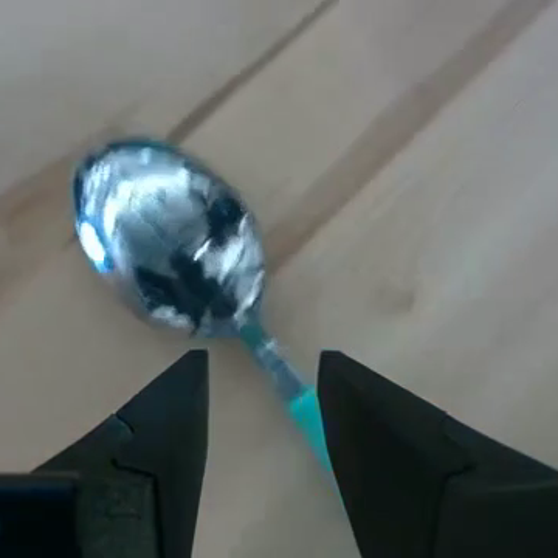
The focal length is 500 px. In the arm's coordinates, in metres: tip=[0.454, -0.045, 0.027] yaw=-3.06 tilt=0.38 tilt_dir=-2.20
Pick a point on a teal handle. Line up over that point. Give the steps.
Teal handle: pixel (303, 408)
Spot straight below the gripper: (229, 346)
Error right in the picture ≈ 0.020 m
Error up in the picture ≈ -0.018 m
Picture right, in the arm's axes = (cos(yaw), sin(yaw)) = (cos(-3.06), sin(-3.06)) = (-0.997, -0.082)
Picture up, in the arm's axes = (-sin(yaw), cos(yaw)) = (0.082, -0.997)
Move = error right × picture right + error up × picture up = 0.020 × (-0.997, -0.082) + (-0.018) × (0.082, -0.997) = (-0.021, 0.016) m
New position = tip + move = (0.454, -0.045) + (-0.021, 0.016) = (0.433, -0.029) m
Distance to move = √((-0.021)² + 0.016²) = 0.026 m
Already lined up (within 0.02 m)? 0.026 ≥ 0.02, so no
